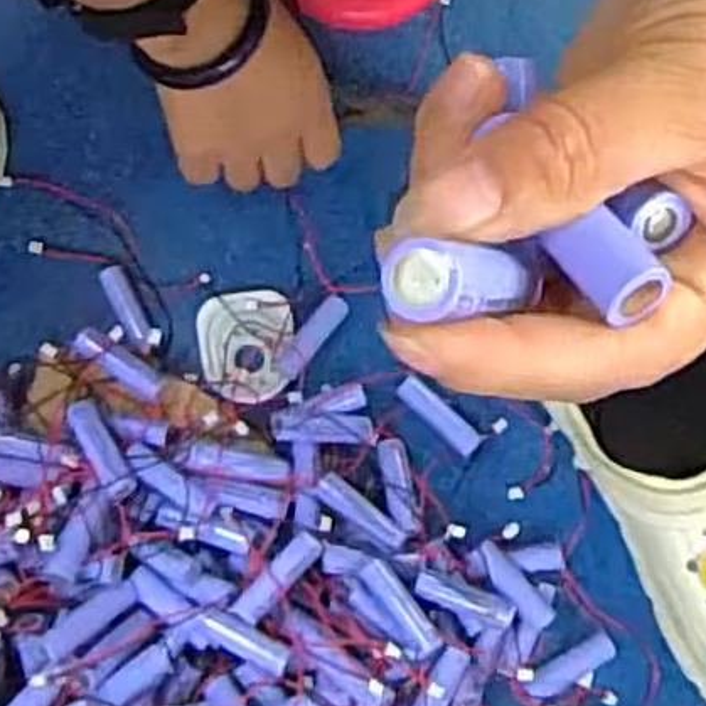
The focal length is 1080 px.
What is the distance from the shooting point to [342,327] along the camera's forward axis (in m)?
0.57

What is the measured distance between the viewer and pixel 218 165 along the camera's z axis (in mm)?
546

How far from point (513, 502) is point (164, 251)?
226 mm

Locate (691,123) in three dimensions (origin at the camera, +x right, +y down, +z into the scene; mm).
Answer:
(61, -41, 191)

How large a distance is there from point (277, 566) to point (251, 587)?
0.049 ft

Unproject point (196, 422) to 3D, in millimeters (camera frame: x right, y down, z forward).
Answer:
(-78, 34, 546)

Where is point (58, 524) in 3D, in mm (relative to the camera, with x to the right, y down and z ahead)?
(-135, 79, 504)

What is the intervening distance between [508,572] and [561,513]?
4.8 cm

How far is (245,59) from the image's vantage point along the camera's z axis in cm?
49.9

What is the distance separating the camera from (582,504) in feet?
1.84

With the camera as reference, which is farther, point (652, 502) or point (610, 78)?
point (652, 502)

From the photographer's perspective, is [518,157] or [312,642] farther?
[312,642]

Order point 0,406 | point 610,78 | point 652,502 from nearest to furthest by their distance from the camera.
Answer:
point 610,78 < point 652,502 < point 0,406

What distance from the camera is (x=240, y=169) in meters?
0.55

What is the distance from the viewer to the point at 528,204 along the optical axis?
0.19m

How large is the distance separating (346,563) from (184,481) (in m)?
0.09

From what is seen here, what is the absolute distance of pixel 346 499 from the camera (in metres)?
0.53

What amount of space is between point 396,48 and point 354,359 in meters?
0.18

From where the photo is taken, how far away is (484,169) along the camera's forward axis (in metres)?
0.19

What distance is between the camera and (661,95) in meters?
0.19

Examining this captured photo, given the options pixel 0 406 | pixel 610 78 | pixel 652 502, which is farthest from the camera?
pixel 0 406

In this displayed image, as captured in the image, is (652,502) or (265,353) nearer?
(652,502)

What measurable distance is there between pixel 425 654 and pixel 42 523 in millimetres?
184
